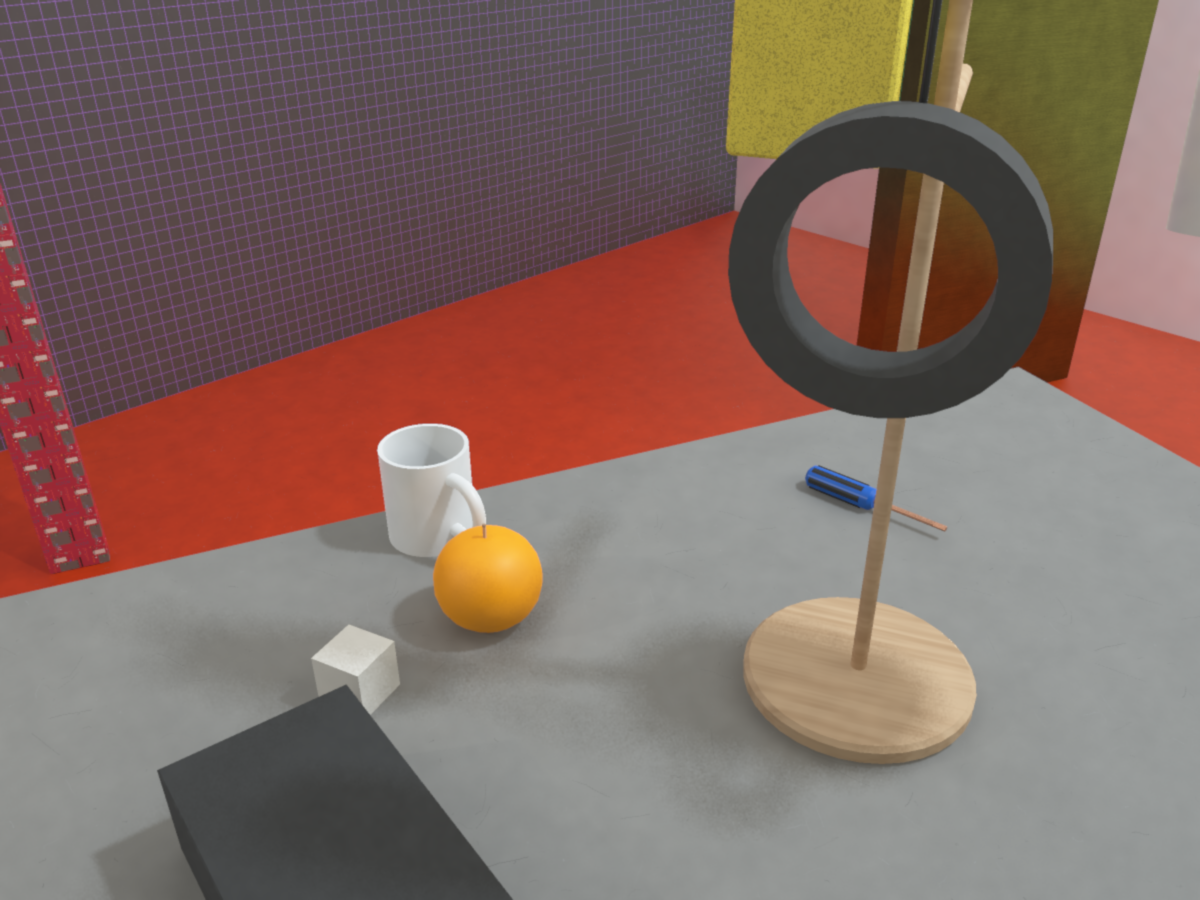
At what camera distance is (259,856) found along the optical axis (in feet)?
1.58

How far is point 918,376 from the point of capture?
0.37m

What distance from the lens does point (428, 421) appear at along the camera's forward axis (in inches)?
116.30

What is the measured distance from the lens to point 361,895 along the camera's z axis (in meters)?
0.46

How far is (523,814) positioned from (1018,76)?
2.52 m

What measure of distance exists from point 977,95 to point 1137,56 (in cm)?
50.9

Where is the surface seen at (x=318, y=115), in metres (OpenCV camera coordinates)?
(-0.838, -0.996, 3.106)

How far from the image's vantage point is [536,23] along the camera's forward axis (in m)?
3.53

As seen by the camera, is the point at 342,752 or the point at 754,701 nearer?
the point at 342,752

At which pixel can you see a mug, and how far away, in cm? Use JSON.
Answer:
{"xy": [427, 491], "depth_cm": 75.8}

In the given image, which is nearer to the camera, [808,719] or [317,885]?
[317,885]

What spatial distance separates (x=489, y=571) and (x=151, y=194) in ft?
8.49

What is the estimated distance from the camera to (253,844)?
0.49 metres

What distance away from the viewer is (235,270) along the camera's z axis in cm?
310.2

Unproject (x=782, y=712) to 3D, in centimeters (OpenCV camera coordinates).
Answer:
(10.9, 15.7, 62.5)

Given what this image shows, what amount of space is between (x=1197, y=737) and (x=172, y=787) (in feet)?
1.90

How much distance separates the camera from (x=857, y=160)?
0.34 m

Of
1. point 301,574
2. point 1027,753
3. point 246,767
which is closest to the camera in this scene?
point 246,767

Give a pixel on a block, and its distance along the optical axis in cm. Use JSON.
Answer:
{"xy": [358, 666], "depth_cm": 63.0}
